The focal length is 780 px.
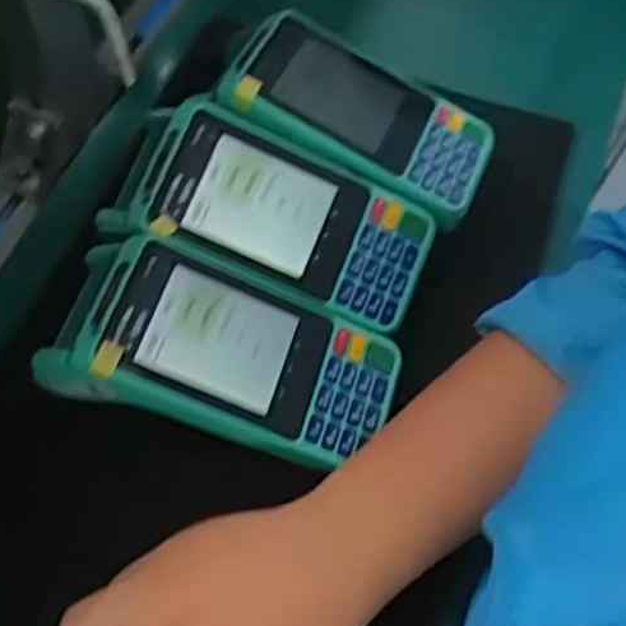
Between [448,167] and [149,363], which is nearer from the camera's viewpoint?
[149,363]

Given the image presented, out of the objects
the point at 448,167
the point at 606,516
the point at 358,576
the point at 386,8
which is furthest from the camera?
the point at 386,8

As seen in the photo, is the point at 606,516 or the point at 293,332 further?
the point at 293,332

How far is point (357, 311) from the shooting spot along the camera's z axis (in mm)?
402

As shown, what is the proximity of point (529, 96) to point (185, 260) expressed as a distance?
900 millimetres

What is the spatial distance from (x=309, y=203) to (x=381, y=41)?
2.686 feet

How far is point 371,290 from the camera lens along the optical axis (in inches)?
16.00

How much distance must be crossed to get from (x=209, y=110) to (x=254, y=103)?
2.6 centimetres

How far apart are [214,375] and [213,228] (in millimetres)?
77

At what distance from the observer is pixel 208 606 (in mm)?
306

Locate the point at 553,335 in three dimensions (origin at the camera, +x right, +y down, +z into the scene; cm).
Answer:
(10.7, 1.0, 35.5)

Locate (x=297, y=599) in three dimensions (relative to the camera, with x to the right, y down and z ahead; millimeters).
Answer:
(-6, 115, 314)

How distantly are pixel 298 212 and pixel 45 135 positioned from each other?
0.180 m

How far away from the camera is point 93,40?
44.0 cm

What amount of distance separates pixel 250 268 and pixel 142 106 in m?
0.172

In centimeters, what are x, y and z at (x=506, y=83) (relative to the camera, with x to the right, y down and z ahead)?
(27.5, -32.6, 112.3)

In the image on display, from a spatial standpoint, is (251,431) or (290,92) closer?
(251,431)

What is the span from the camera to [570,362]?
1.102 feet

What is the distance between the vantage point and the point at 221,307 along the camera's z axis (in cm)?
37.7

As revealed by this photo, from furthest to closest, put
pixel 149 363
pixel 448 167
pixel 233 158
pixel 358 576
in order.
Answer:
1. pixel 448 167
2. pixel 233 158
3. pixel 149 363
4. pixel 358 576

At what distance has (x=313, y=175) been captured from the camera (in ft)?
1.345

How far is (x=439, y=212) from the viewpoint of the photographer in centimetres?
42.7

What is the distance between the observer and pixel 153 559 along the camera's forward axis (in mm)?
321
